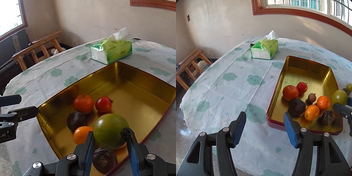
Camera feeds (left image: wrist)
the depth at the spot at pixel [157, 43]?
about 51.0 cm
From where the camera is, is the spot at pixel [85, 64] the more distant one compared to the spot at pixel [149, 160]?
yes
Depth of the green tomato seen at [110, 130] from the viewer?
about 9.7 cm
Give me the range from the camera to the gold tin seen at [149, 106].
about 22.0 cm
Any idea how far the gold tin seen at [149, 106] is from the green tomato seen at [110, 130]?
about 16.5 cm
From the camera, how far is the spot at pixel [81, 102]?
about 22.5 cm
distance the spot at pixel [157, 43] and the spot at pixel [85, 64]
about 40.9 cm
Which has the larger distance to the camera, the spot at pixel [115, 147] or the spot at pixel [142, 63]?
the spot at pixel [142, 63]
